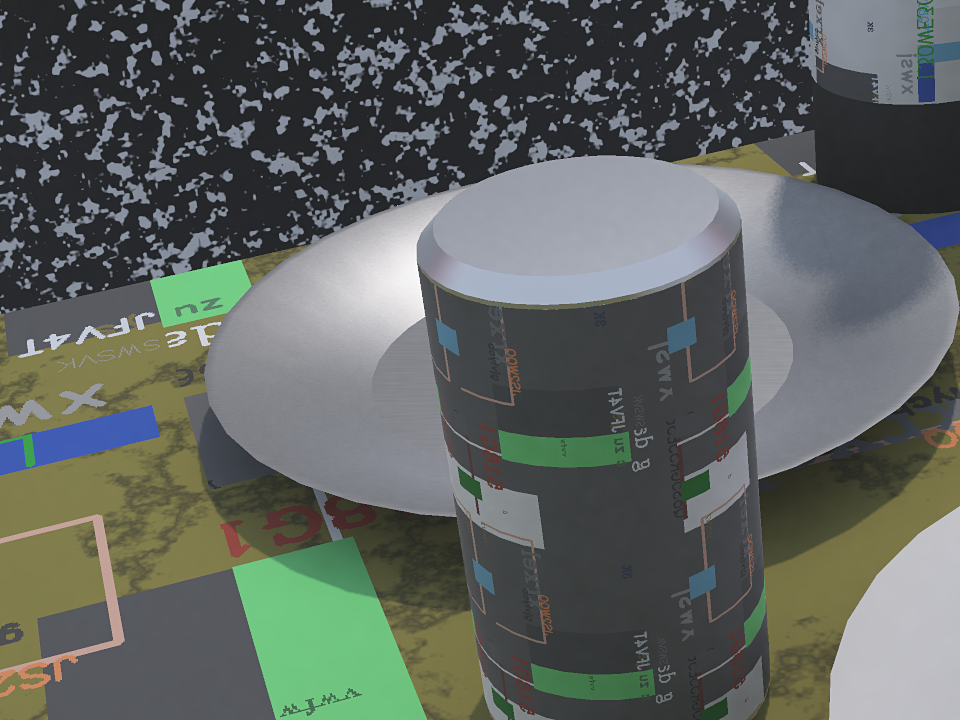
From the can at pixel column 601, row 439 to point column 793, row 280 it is 24.1cm.
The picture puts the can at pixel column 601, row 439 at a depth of 36.6cm.
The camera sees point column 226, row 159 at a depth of 95.6cm.
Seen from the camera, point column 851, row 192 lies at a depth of 65.2cm.
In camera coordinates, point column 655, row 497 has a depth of 37.4cm.
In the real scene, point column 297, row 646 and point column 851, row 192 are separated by 28.5cm, point to point.
